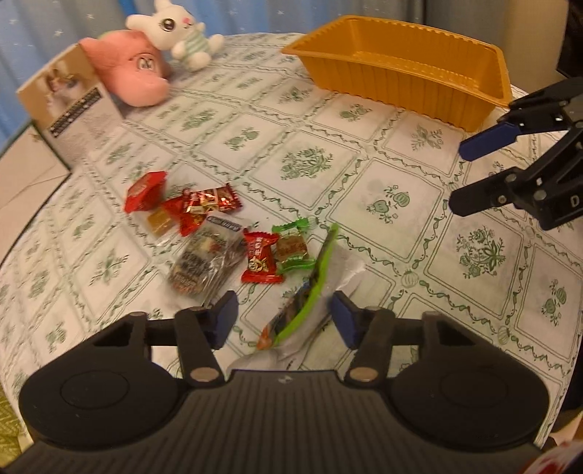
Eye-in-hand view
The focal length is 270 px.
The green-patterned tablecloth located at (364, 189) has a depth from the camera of 227 mm.
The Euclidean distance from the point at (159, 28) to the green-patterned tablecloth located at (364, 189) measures 458 mm.
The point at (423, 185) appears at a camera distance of 218 mm.
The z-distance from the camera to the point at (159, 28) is 350 mm.
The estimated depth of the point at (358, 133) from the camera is 267 mm.
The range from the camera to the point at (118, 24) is 415 mm.
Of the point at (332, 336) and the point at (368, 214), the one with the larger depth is the point at (368, 214).
